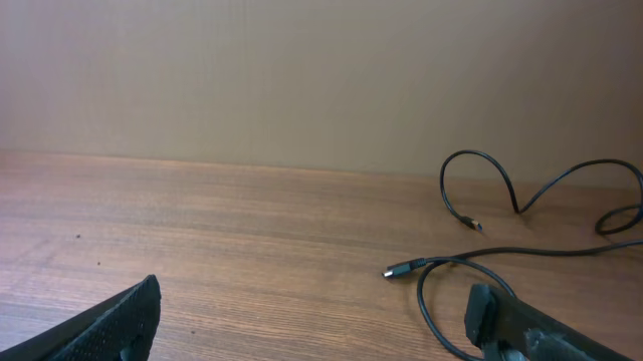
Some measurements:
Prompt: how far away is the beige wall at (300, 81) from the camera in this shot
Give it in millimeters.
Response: The depth is 581 millimetres.

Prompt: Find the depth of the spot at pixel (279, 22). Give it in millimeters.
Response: About 544 millimetres.

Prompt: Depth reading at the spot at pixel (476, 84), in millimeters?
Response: I'd say 542 millimetres.

